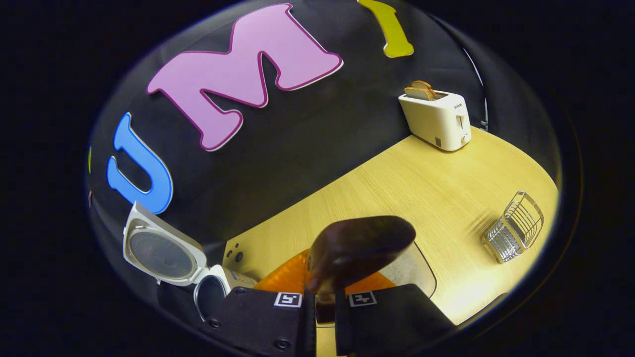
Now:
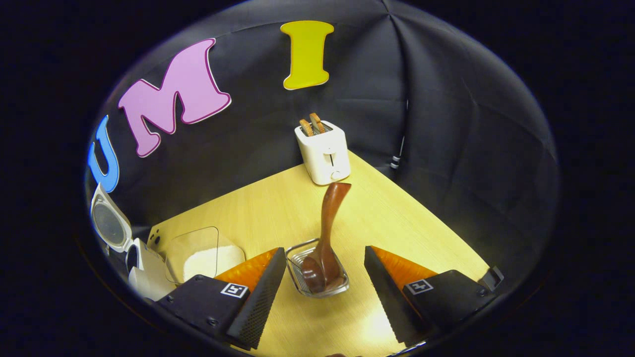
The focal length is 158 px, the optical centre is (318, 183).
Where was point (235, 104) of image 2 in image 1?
[343, 69]
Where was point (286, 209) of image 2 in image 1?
[429, 184]
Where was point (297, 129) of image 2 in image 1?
[404, 97]
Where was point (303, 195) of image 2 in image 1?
[438, 164]
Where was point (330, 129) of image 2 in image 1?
[443, 94]
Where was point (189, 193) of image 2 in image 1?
[282, 189]
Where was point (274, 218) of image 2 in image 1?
[420, 196]
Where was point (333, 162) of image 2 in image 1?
[462, 125]
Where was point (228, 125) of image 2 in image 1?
[337, 93]
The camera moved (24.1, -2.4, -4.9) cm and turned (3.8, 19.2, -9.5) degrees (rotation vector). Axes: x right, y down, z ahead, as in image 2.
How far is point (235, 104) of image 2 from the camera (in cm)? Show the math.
Match in image 1: (343, 69)
Lens distortion: too large to triangulate
Depth ≈ 35.1 cm
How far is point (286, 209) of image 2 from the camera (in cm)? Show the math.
Match in image 1: (429, 184)
Lens distortion: too large to triangulate
Depth ≈ 44.4 cm
